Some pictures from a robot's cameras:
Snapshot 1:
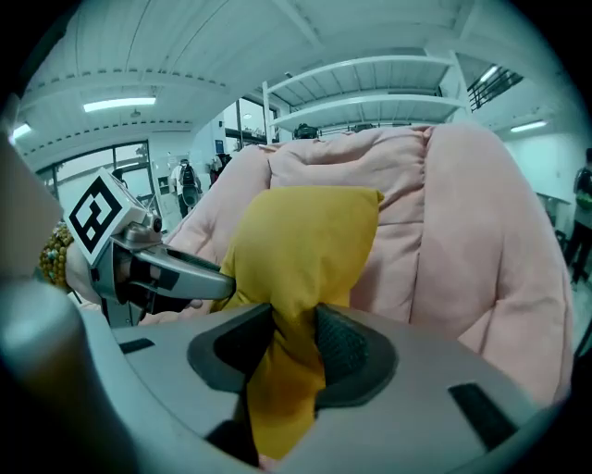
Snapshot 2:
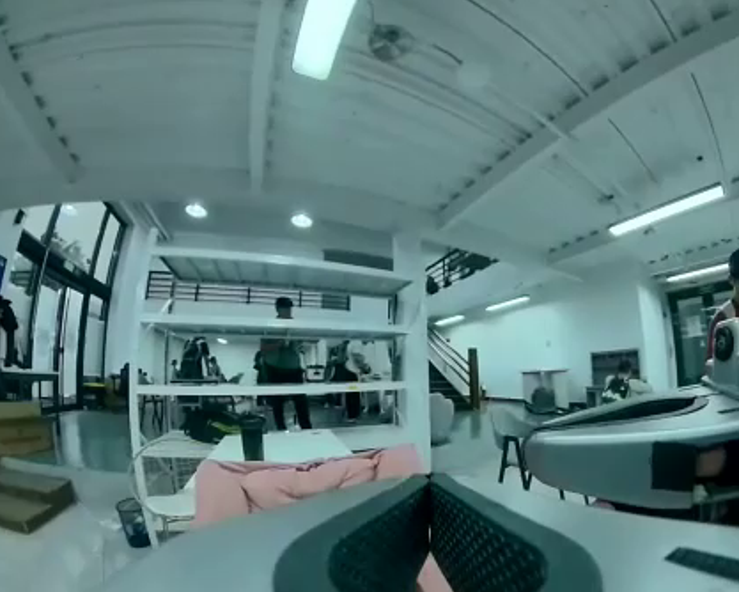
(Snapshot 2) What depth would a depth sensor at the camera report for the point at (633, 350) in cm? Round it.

Approx. 284 cm

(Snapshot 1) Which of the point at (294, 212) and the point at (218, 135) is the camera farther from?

The point at (218, 135)

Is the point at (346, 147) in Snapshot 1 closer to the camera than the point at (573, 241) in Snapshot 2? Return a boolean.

True

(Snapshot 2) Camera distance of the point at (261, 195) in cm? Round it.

Approx. 255 cm

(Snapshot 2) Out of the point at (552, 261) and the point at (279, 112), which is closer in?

The point at (279, 112)

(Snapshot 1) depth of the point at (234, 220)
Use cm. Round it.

Approx. 32 cm

